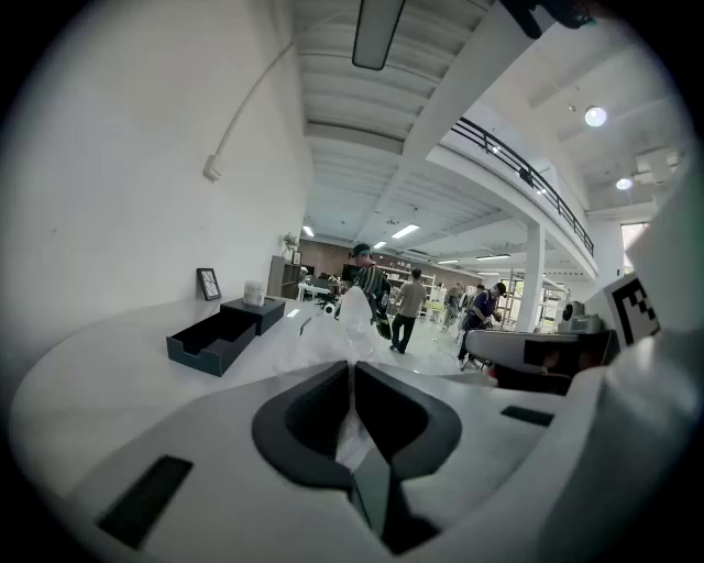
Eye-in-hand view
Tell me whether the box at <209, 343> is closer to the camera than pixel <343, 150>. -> Yes
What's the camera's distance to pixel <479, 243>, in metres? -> Approx. 3.444 m
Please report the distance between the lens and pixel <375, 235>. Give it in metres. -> Approx. 4.072 m
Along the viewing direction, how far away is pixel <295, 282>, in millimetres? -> Approx. 2077 mm
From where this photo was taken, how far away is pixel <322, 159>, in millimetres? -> Approx. 2064 mm
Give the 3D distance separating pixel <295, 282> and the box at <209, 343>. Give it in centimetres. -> Approx. 174.5 cm
